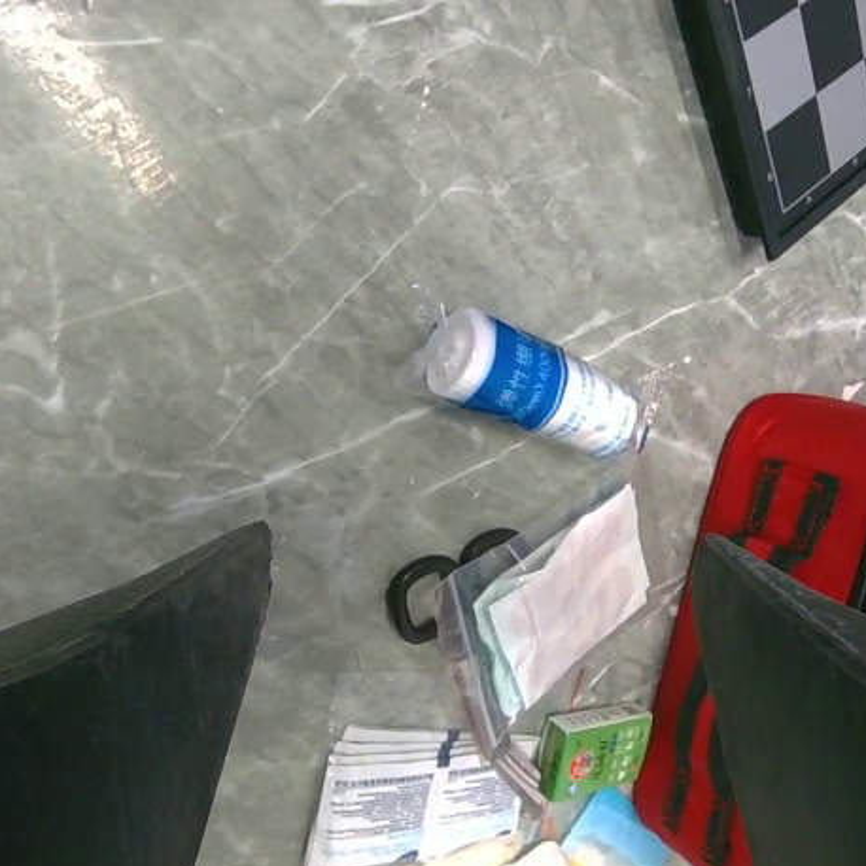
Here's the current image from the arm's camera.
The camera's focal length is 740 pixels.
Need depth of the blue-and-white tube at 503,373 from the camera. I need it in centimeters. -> 24.6 centimeters.
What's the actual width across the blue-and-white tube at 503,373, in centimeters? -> 3.0 centimeters.
